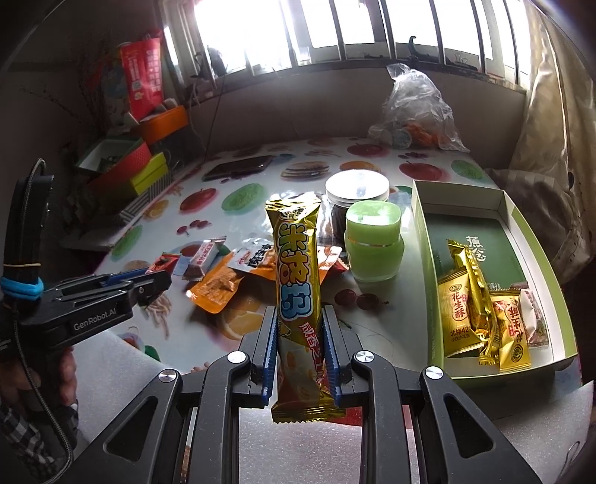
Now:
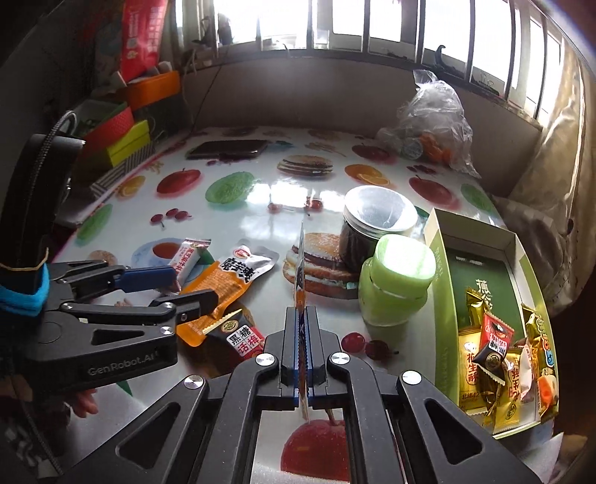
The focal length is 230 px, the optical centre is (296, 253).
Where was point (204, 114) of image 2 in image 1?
[214, 141]
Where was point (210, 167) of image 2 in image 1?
[224, 184]
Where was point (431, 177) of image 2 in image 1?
[421, 160]
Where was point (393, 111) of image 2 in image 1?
[381, 109]
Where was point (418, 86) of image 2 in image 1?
[394, 79]
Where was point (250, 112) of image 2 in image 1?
[255, 133]
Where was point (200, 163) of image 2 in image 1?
[215, 182]
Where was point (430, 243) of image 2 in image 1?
[415, 211]
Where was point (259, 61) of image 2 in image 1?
[253, 86]
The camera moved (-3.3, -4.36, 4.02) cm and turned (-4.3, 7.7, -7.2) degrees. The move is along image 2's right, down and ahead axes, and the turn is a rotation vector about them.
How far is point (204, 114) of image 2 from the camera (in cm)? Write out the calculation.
Same point in image 1: (214, 141)
Lens distortion: too large to triangulate
Depth ≈ 55.1 cm
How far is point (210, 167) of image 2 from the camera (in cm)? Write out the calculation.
Same point in image 1: (224, 184)
Lens distortion: too large to triangulate
Depth ≈ 38.1 cm
